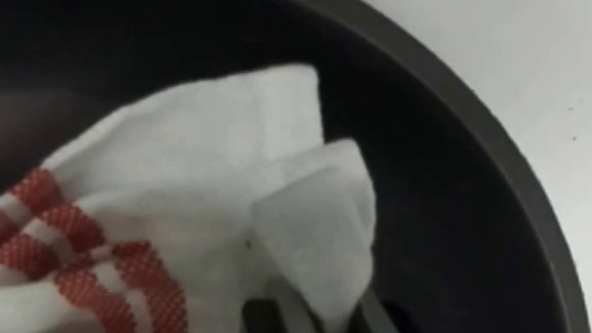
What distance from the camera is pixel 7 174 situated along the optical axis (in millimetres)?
210

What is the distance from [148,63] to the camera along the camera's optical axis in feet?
0.692

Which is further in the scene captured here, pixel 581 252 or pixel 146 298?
pixel 581 252

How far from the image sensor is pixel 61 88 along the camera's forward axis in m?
0.211

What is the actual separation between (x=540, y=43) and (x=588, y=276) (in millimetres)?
88

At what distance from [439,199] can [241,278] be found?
78mm

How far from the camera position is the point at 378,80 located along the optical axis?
7.74 inches

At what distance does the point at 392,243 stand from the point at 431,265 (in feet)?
0.044

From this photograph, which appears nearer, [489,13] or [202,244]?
[202,244]

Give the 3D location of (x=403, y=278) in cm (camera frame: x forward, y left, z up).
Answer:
(24.5, -3.4, -3.6)

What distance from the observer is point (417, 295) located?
0.245 meters

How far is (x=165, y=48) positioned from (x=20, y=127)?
0.048m

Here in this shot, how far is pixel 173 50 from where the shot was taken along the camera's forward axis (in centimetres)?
20.8

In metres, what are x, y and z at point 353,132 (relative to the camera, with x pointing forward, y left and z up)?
(0.216, -0.015, 0.009)

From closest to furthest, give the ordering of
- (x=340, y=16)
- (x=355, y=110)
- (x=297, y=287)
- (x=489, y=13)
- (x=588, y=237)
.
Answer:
(x=297, y=287) → (x=340, y=16) → (x=355, y=110) → (x=489, y=13) → (x=588, y=237)

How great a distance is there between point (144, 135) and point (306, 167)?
0.116 feet

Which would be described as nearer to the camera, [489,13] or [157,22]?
[157,22]

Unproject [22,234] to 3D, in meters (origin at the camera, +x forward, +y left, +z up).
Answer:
(0.157, 0.059, -0.014)

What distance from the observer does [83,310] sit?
15.6 centimetres

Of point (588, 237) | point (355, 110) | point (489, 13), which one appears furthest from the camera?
point (588, 237)

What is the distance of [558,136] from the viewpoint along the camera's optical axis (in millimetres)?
276

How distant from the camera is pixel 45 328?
154mm

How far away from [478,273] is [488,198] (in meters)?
0.029
